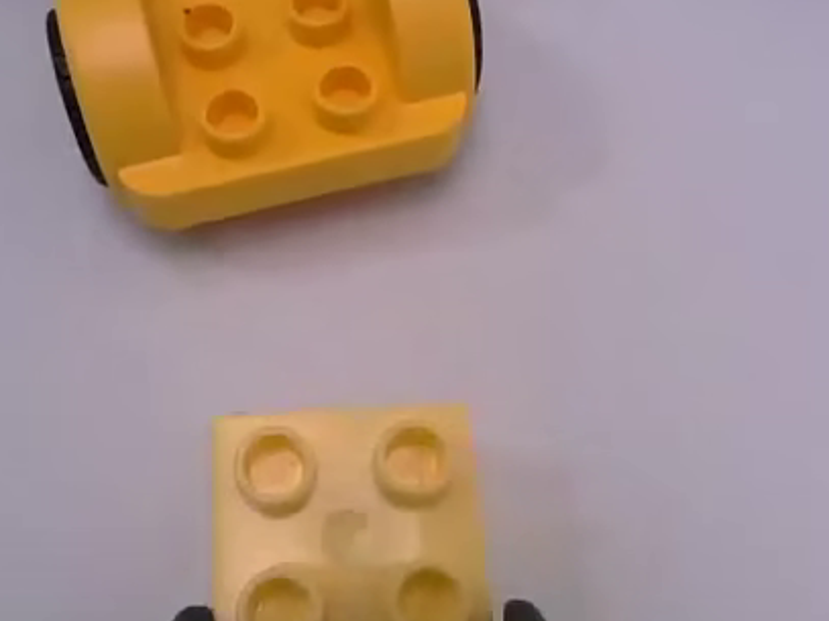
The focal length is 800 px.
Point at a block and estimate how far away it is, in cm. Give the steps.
Pixel: (351, 595)
Edges: (217, 620), (490, 610)
Size in pixels = sqrt((490 - 217)^2 + (620 - 610)^2) = 273 px
Actual size ≈ 3.1 cm
Depth = focal length * actual size / size in pixels = 800 * 3.1 / 273 = 9.1 cm
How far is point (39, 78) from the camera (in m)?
0.141
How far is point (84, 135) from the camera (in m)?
0.114
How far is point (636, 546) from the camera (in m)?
0.113
